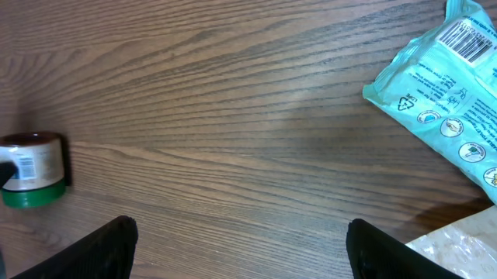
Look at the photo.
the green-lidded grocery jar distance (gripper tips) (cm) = 35
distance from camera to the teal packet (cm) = 16
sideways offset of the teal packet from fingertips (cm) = right 12
